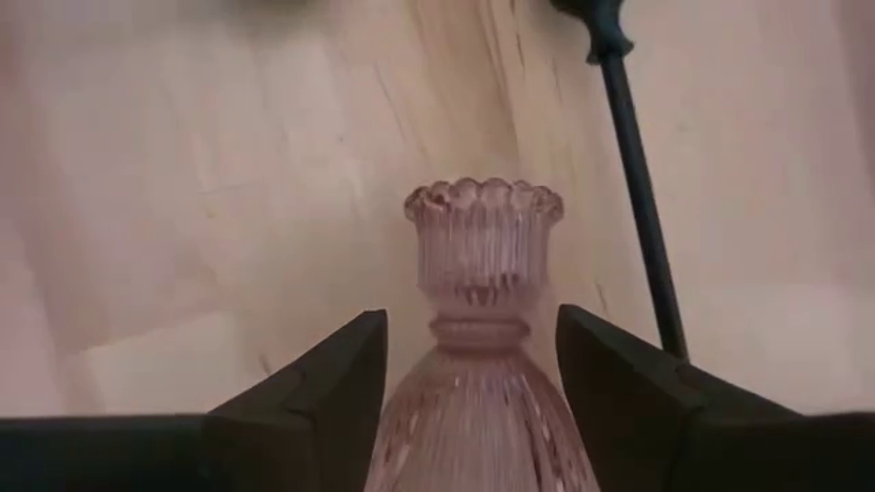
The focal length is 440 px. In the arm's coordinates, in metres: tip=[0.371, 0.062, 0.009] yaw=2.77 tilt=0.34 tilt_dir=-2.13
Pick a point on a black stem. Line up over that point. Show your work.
Black stem: at (636, 205)
Where the gripper would land: (476, 323)
Error right in the picture ≈ 0.049 m
Error up in the picture ≈ 0.030 m
Picture right, in the arm's axes = (cos(yaw), sin(yaw)) = (cos(2.77), sin(2.77)) = (-0.932, 0.363)
Picture up, in the arm's axes = (-sin(yaw), cos(yaw)) = (-0.363, -0.932)
Move = error right × picture right + error up × picture up = 0.049 × (-0.932, 0.363) + 0.030 × (-0.363, -0.932) = (-0.057, -0.010) m
New position = tip + move = (0.371, 0.062) + (-0.057, -0.010) = (0.314, 0.052) m
Distance to move = √((-0.057)² + (-0.010)²) = 0.058 m
Lined up before moving (within 0.02 m)? 0.058 ≥ 0.02, so no
